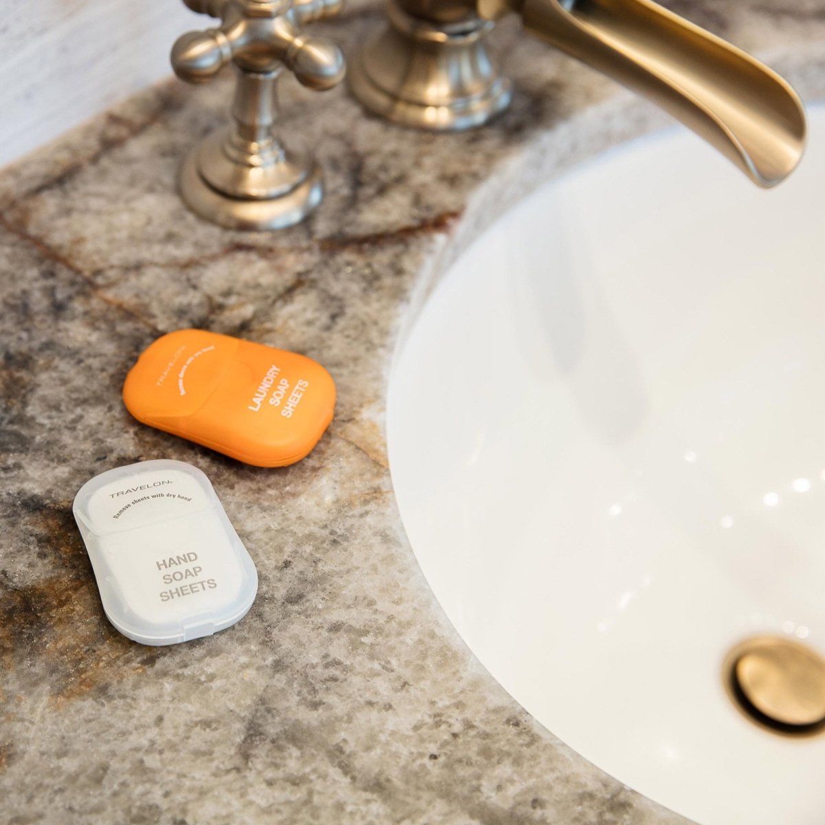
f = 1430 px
Straight-line distance, the white plastic case at pixel (x=163, y=552) to the faucet base at pixel (x=248, y=205)? Tell me briefly. Answer: I get 17.1 cm.
How far does the white plastic case at pixel (x=163, y=552) lie from the point of view of this shot? Tell me briefly. Answer: Its depth is about 43.1 cm.
Depth to pixel (x=232, y=279), please. Tell me briefly. Answer: 53.5 cm, roughly.
Estimate depth: the faucet base at pixel (x=248, y=205). Tell me briefly. Answer: The depth is 55.1 cm.
